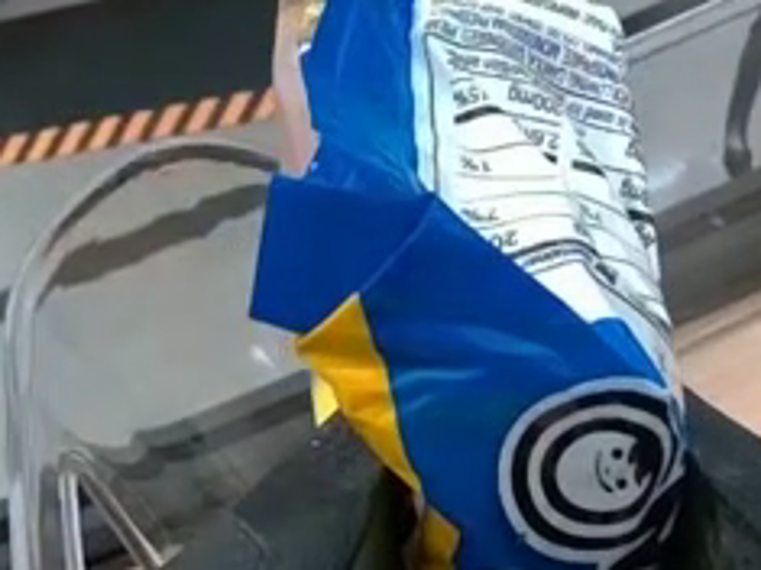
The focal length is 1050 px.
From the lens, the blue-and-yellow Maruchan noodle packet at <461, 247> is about 8.0 centimetres away.
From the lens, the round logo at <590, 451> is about 8.1 centimetres away.
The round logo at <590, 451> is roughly 1.4 centimetres across.
